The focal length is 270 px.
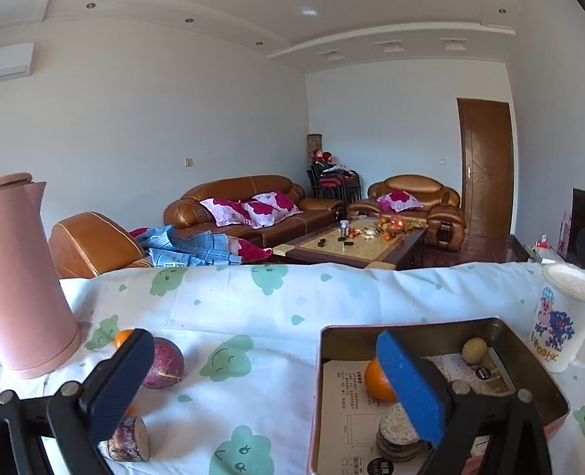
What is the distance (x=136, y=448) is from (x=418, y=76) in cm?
474.2

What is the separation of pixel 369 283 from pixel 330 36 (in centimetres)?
398.5

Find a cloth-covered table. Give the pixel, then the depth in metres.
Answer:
(255, 305), 0.293 metres

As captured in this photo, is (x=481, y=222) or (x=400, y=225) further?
(x=481, y=222)

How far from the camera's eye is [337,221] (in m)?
3.46

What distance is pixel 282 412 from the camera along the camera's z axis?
18.3 cm

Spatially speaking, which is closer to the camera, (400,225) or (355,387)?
(355,387)

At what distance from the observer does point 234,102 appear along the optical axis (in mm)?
3133

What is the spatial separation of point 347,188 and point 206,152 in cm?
216.0

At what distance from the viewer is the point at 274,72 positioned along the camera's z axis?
369.7cm

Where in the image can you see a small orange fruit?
(122, 338)

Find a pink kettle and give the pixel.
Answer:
(10,275)

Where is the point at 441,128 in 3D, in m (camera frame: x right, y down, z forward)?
(2.314, -1.688, 3.425)

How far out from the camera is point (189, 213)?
7.789 ft

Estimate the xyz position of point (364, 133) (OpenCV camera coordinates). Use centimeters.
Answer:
(120.8, -171.3, 407.8)

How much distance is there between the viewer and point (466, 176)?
11.167ft

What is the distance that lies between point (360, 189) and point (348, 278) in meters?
4.25

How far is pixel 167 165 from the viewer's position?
2500mm

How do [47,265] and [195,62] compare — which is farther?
[195,62]

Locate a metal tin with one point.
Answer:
[544, 375]

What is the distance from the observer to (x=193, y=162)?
2760mm
